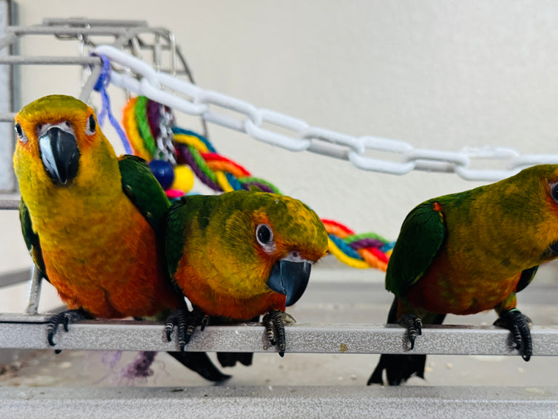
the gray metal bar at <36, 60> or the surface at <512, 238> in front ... The surface at <512, 238>.
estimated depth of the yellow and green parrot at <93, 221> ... 0.201 m.
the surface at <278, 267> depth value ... 0.197 m.
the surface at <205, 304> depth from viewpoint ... 0.220 m.
